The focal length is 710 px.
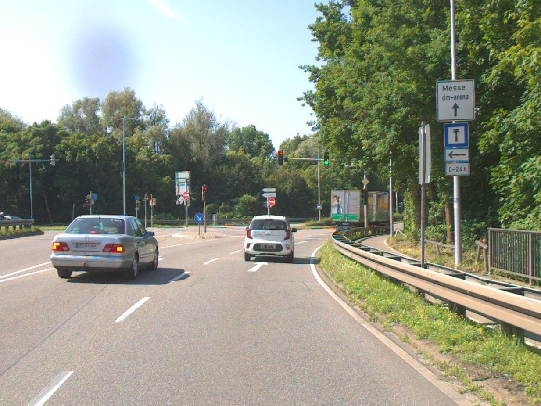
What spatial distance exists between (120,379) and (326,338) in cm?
330

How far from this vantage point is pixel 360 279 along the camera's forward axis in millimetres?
15281

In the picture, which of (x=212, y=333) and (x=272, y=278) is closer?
(x=212, y=333)

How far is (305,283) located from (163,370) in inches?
400

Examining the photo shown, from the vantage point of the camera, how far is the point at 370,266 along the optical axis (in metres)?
15.1

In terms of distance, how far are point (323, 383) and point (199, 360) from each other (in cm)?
153

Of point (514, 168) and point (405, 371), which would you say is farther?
point (514, 168)

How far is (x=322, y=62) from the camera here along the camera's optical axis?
3410 centimetres

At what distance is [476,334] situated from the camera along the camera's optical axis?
8474 millimetres

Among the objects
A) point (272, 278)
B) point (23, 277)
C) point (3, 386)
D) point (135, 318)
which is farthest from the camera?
point (272, 278)

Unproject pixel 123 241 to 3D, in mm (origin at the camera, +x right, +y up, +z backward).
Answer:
(-3162, -783, -15074)

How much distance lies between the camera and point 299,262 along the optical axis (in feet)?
82.2

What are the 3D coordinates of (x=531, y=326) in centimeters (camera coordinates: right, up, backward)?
(241, -109, -670)

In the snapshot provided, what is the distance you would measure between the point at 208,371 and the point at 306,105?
27.0 m

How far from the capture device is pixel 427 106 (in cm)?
2291

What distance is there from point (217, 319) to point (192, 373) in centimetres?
374

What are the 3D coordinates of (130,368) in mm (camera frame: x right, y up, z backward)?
(-1412, -1588, -7042)

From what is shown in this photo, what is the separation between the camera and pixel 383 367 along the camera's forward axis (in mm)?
7477

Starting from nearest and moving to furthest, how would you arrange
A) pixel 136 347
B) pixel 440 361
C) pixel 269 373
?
pixel 269 373 < pixel 440 361 < pixel 136 347

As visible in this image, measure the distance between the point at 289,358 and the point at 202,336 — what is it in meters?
1.63

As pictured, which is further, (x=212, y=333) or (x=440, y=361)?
(x=212, y=333)

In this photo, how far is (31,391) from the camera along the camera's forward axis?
615 cm

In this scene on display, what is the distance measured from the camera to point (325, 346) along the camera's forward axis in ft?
28.3
